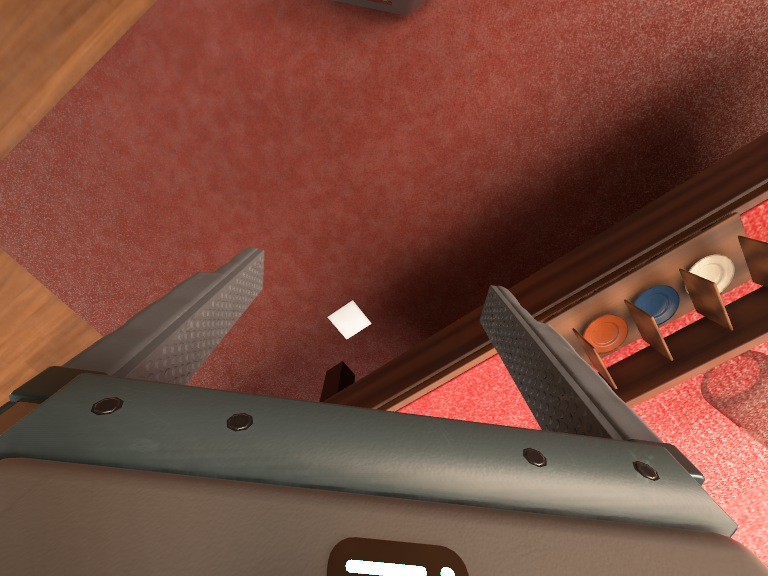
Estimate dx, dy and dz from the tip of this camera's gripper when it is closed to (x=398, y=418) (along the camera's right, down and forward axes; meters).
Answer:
(0.007, 0.028, -0.132)

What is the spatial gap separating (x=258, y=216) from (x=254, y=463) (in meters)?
1.224

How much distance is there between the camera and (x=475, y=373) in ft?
1.716

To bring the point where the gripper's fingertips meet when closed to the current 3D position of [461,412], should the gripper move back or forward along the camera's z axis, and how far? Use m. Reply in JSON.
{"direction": "forward", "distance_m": 0.341}

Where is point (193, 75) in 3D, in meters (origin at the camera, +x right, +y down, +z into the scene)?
(-0.549, -0.612, 1.035)

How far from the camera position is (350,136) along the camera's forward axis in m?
1.101

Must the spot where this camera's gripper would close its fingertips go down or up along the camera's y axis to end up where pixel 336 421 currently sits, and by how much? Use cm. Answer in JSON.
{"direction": "down", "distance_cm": 2.8}

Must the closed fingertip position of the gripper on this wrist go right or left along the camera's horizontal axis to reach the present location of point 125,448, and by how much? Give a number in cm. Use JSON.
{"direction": "left", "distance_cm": 3.8}

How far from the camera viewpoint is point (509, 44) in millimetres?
1017

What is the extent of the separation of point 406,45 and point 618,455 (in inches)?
46.55

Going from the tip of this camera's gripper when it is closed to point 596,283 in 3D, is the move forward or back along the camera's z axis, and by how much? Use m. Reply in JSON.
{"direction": "forward", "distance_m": 0.279}

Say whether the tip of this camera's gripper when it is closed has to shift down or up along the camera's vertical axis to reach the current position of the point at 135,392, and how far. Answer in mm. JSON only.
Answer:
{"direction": "down", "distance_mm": 21}

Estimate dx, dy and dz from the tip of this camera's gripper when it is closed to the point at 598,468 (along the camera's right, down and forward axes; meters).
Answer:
(0.048, 0.037, -0.136)

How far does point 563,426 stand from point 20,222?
1.671 metres

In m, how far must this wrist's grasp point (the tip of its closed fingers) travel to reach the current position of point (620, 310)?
0.422

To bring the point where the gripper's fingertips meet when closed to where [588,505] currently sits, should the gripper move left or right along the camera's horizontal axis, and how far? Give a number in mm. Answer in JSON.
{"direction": "right", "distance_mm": 41}

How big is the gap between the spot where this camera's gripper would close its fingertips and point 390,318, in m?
1.135

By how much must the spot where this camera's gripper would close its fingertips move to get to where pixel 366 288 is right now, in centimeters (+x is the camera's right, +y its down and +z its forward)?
(-5.9, 0.2, 108.2)

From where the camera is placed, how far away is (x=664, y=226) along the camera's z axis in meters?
0.487

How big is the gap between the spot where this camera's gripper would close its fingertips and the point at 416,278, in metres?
1.078
